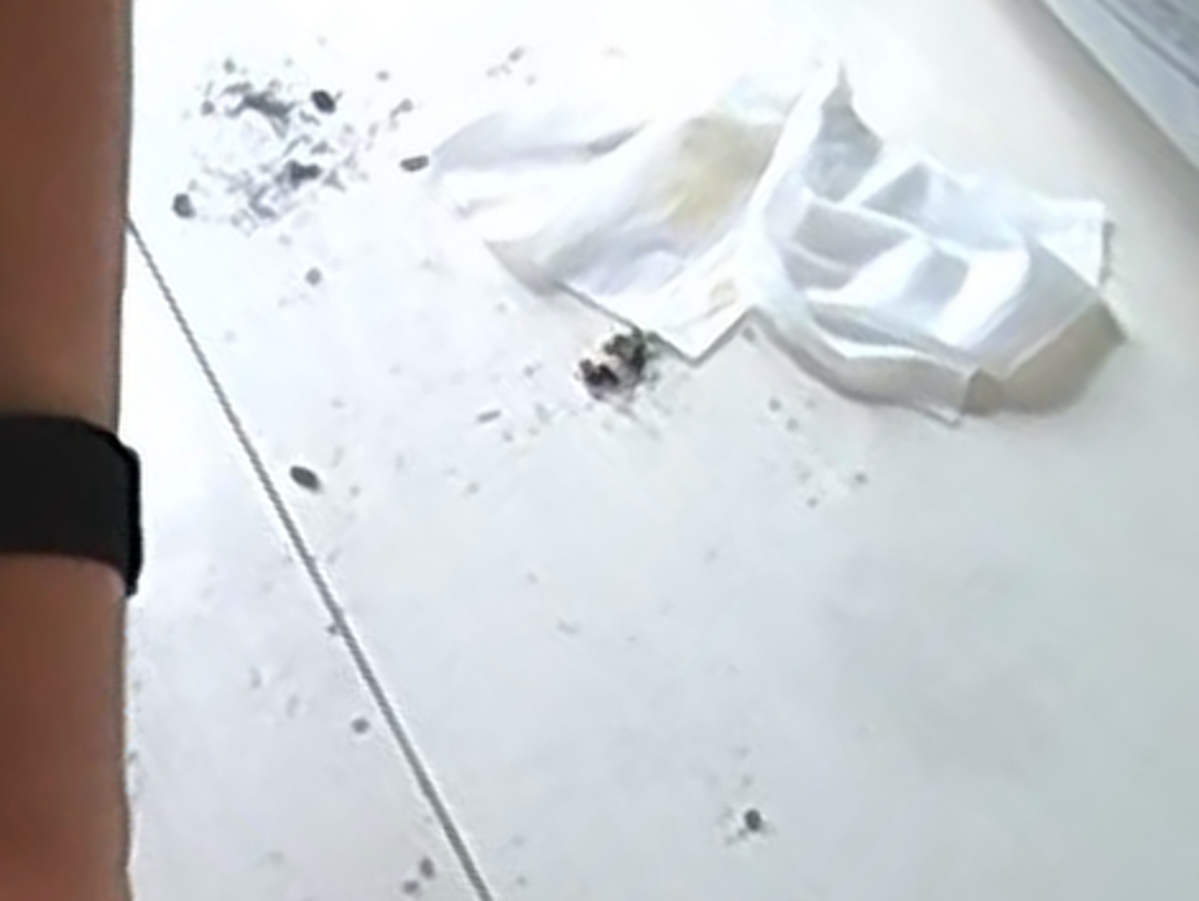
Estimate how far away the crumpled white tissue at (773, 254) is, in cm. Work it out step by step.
Edges: (430, 151), (1104, 302)
Physical size ≈ 19.1 cm
Size in pixels = √((1104 - 430)² + (302 - 151)²) = 691 px
Focal length ≈ 2030 px
Depth = focal length × physical size / size in pixels = 2030 × 19.1 / 691 = 56.1 cm
